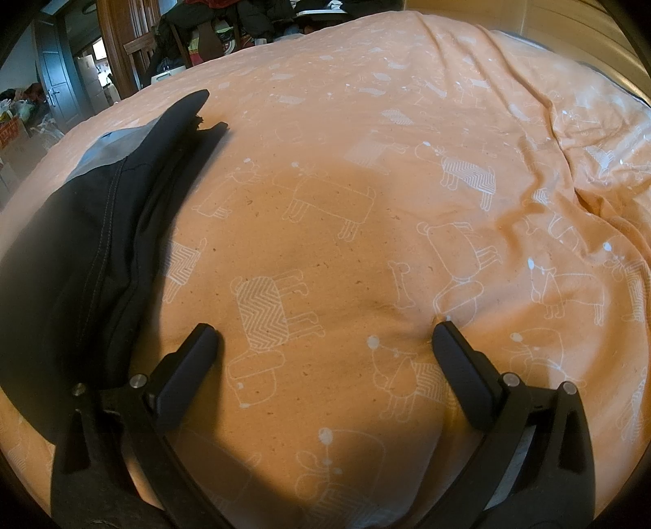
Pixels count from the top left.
Quick one: the point at (353, 215) nearer the lens than the point at (305, 102)? Answer yes or no.
Yes
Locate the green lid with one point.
I can't see the green lid here.
